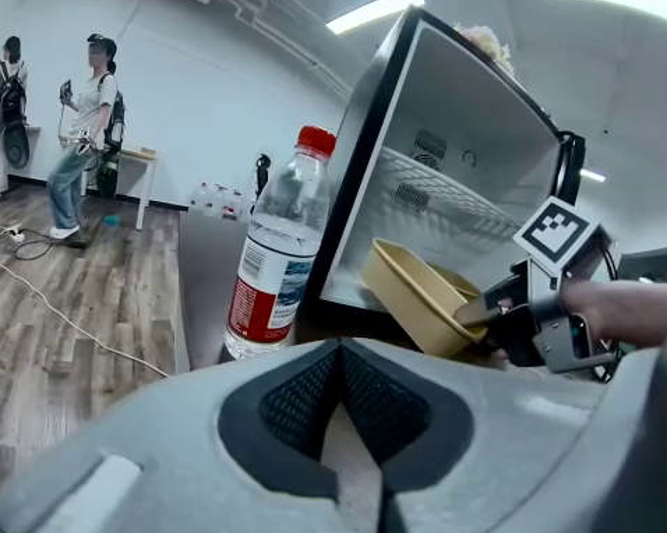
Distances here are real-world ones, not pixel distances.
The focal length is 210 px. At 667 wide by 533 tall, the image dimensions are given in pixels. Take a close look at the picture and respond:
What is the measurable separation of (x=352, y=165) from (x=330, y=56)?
374.8 centimetres

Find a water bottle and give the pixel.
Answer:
(281, 249)

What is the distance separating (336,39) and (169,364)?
434.9 centimetres

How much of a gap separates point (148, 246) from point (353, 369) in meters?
2.320

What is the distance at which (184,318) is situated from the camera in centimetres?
21.9

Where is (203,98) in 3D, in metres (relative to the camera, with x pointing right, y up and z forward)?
(-1.778, 2.162, 2.015)

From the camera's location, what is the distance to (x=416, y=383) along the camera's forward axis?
70mm

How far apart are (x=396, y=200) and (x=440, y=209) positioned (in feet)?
0.424

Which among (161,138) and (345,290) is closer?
(345,290)

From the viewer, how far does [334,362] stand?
0.104 m

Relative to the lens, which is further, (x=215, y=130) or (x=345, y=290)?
(x=215, y=130)

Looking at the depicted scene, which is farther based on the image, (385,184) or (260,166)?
(260,166)

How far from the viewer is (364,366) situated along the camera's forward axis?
0.294 feet

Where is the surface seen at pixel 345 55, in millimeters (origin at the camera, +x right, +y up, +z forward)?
(164, 3357, 2381)

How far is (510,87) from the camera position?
0.208 meters

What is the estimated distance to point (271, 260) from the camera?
16.1 cm

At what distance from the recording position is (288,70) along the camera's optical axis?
2282mm

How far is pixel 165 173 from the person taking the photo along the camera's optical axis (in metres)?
2.239
